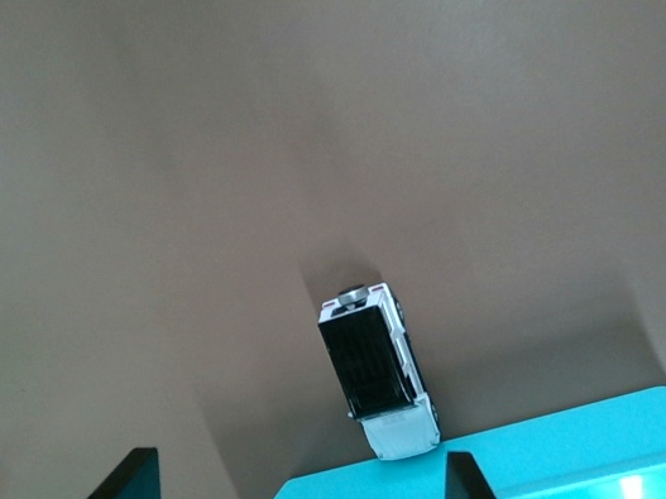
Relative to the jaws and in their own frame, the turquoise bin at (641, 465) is seventeen centimetres to the right, four centimetres down and eight centimetres forward.
